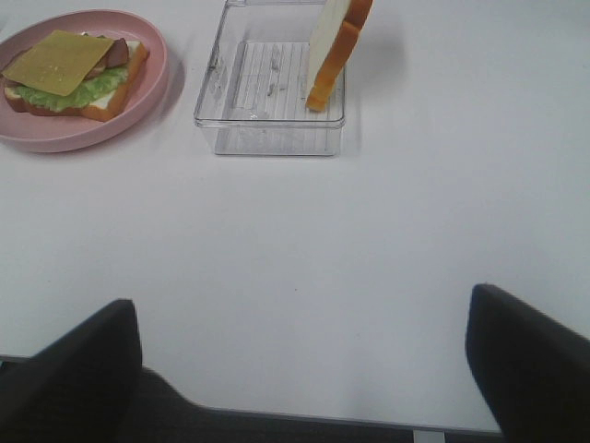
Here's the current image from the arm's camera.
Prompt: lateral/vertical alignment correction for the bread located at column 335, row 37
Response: right: 0.040 m, up: 0.065 m

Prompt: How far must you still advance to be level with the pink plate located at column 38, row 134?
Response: approximately 0.353 m

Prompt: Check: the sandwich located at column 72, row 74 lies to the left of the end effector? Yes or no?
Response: yes

